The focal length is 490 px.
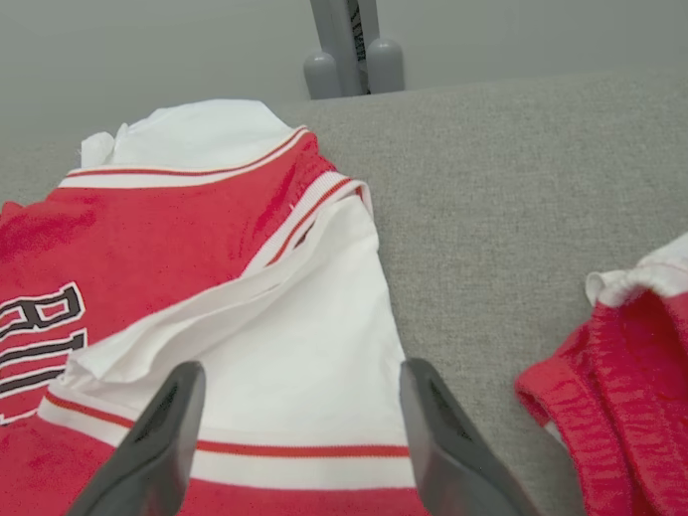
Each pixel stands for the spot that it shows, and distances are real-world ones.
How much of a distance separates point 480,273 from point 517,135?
80 millimetres

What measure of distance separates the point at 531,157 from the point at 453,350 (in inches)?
4.04

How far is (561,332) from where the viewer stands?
0.184 metres

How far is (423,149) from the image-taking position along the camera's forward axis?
0.243 metres

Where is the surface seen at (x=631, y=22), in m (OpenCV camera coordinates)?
(0.210, -0.172, 0.382)

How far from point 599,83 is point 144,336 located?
0.245 metres

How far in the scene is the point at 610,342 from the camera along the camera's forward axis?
14.9 cm

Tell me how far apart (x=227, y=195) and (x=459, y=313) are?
0.399ft

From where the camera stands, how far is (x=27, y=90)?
475 millimetres

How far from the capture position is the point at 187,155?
0.844 feet

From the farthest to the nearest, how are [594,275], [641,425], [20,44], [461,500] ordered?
[20,44], [594,275], [641,425], [461,500]

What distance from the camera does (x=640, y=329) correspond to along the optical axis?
0.150 metres

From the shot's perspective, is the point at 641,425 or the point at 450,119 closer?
the point at 641,425

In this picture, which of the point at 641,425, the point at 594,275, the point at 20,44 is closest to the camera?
the point at 641,425

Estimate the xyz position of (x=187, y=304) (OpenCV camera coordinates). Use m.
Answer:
(-0.060, 0.018, 0.182)

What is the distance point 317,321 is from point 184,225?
0.286ft

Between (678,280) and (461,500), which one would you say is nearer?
(461,500)

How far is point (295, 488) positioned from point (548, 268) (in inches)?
5.00

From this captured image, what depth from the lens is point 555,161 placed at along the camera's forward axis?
22.9 centimetres

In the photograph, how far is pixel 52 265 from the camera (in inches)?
9.12

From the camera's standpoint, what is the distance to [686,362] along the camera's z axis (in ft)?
0.472

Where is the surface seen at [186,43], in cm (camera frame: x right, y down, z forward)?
(-13.6, -18.5, 41.9)

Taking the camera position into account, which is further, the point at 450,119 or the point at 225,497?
the point at 450,119
